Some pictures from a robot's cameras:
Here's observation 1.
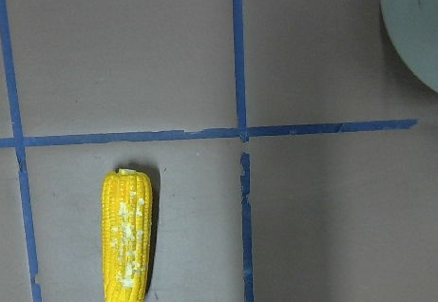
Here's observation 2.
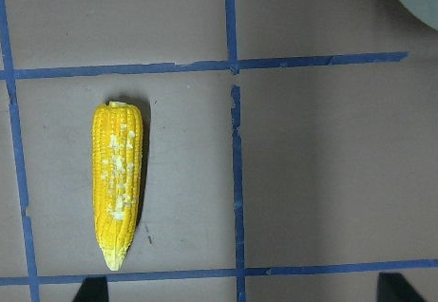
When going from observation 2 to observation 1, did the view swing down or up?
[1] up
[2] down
1
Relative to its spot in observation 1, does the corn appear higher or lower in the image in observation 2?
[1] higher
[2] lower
1
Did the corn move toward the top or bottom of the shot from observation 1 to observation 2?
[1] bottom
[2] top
2
